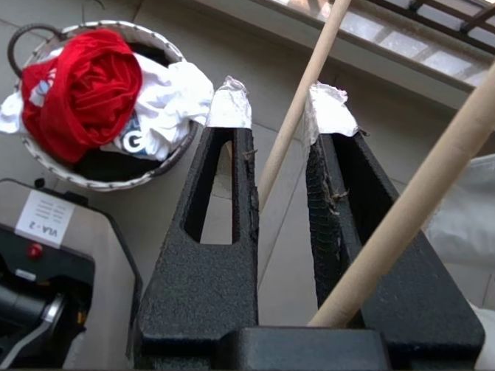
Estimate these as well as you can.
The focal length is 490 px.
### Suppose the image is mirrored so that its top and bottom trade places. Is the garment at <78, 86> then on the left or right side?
left

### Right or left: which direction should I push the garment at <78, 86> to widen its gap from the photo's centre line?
left

